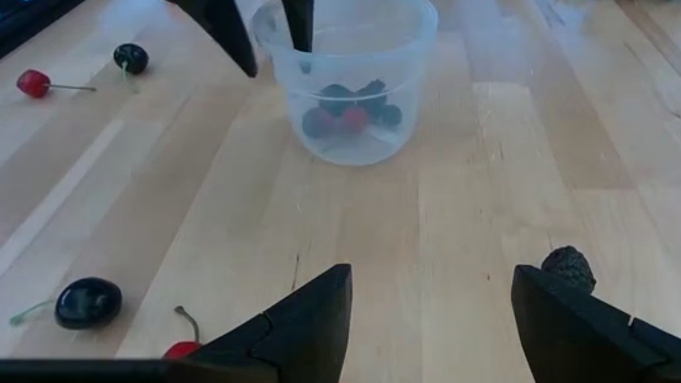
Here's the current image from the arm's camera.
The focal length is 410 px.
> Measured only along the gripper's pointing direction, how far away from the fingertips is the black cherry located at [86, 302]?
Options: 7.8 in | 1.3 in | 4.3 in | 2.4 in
2.4 in
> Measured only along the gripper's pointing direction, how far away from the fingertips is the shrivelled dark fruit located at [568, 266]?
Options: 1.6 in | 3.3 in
3.3 in
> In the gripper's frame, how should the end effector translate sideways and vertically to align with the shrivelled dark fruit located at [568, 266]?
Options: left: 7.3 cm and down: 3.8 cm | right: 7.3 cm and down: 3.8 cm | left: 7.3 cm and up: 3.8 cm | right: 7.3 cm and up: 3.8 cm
right: 7.3 cm and down: 3.8 cm
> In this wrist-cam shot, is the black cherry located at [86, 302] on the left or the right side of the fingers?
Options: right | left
left
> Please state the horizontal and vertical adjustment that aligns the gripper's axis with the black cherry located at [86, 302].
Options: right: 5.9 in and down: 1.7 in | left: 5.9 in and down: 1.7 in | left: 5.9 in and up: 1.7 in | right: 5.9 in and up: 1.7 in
left: 5.9 in and down: 1.7 in
